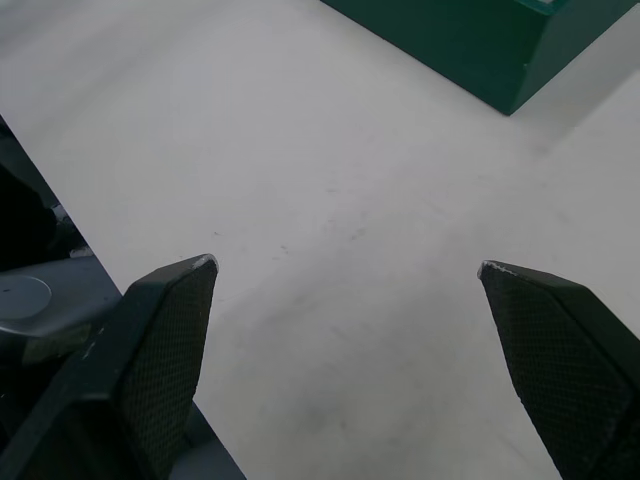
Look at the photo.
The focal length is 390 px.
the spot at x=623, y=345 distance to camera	2.5 inches
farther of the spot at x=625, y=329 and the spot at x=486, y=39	The spot at x=486, y=39
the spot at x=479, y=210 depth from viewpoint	6.8 inches
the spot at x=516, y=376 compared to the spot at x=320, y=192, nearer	The spot at x=516, y=376
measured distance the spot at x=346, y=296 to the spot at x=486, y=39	5.1 inches
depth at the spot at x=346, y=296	6.6 inches
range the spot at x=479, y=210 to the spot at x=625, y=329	4.4 inches
